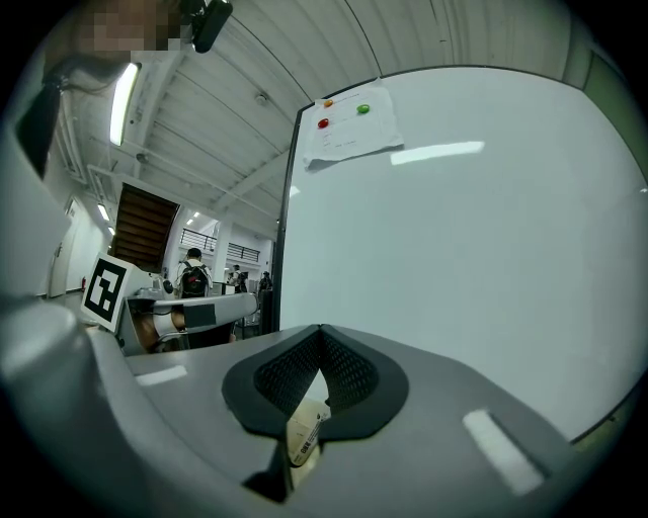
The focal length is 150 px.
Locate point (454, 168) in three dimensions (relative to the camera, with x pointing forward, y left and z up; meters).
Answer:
(0.156, -0.178, 0.122)

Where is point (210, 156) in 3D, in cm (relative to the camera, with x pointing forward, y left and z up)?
(157.9, 156.9, 137.4)

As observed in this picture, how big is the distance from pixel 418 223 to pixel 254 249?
3.956m

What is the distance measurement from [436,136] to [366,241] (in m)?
0.212

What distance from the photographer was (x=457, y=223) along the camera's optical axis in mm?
148

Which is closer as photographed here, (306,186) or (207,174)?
(306,186)

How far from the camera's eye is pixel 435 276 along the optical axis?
15.1 cm

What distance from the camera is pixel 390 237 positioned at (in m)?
0.185

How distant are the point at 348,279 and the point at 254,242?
3.915m

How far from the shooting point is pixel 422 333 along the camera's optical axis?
0.474 ft

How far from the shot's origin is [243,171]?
6.472ft

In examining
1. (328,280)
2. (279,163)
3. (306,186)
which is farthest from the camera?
(279,163)

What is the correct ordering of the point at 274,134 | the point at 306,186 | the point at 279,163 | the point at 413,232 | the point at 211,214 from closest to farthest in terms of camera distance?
the point at 413,232 → the point at 306,186 → the point at 274,134 → the point at 279,163 → the point at 211,214

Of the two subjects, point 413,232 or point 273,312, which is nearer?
point 413,232

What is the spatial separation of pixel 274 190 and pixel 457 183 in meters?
2.738

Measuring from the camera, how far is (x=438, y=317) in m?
0.140

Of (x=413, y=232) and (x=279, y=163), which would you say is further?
(x=279, y=163)

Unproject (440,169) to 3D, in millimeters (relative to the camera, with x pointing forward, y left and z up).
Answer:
(165, -161, 121)

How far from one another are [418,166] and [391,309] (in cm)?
20.0

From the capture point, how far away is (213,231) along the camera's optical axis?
298.6cm

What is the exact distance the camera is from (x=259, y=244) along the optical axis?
3.757 m

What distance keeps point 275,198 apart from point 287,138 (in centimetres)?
131.2

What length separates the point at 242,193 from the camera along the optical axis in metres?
2.210
